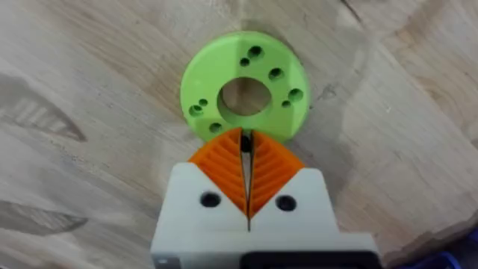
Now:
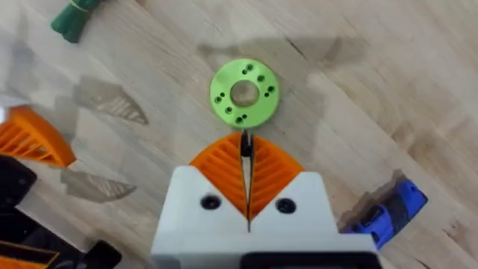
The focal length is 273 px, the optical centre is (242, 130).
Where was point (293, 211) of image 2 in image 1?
on the gripper
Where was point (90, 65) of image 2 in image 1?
out of view
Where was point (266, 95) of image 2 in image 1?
[284, 101]
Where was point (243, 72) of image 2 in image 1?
[243, 63]
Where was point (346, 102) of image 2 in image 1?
[428, 109]
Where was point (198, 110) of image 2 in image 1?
[165, 120]
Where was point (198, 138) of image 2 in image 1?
[170, 160]
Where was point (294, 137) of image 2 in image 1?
[327, 161]
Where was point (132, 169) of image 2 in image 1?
[76, 198]
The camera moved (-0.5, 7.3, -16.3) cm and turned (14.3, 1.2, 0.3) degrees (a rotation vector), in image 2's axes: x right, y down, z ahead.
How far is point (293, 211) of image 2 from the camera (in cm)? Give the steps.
In image 1: it moves with the camera, so can't triangulate
Depth by eye ≈ 12.9 cm
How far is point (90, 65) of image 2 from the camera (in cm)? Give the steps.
In image 1: out of view, so can't triangulate
Depth by eye ≈ 35.8 cm
